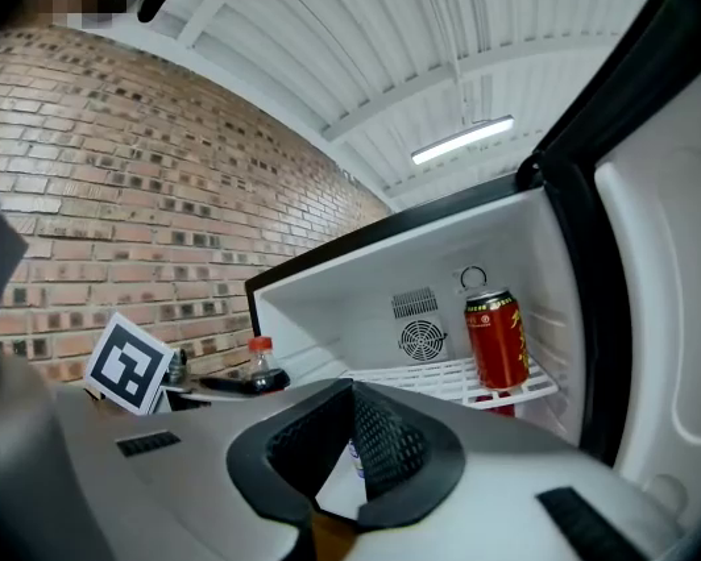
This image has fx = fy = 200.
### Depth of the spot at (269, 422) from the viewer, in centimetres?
6.2cm

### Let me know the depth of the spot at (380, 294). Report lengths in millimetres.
409mm

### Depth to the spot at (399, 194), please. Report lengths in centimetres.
281.2cm

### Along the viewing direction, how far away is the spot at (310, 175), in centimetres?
124.3cm

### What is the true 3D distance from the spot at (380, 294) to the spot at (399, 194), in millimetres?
2831mm

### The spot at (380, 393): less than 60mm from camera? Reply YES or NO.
NO

